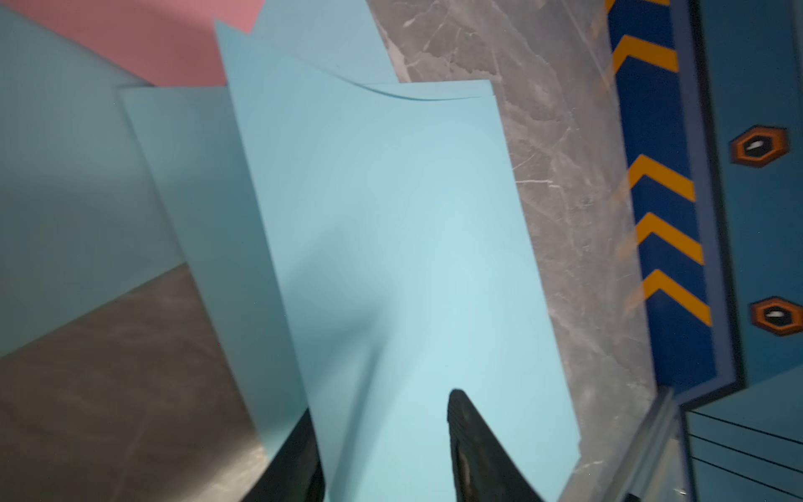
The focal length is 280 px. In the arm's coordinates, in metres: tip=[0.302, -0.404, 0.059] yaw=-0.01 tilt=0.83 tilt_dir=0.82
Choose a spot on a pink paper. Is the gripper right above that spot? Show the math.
Pink paper: pixel (154, 37)
Spot straight below the gripper: (342, 374)
Offset right in the picture ≈ -0.072 m
Offset up in the picture ≈ 0.116 m
Picture right, in the arm's axes = (cos(yaw), sin(yaw)) = (cos(-0.01), sin(-0.01)) = (1.000, -0.010)
Picture up, in the arm's axes = (-sin(yaw), cos(yaw)) = (0.010, 1.000)
Move = offset right × picture right + offset up × picture up = -0.072 × (1.000, -0.010) + 0.116 × (0.010, 1.000) = (-0.071, 0.117) m
New position = tip + move = (0.302, -0.404) + (-0.071, 0.117) = (0.231, -0.287) m
Length of the move = √((-0.071)² + 0.117²) = 0.137 m
Lined up (within 0.02 m)? 0.137 ≥ 0.02, so no
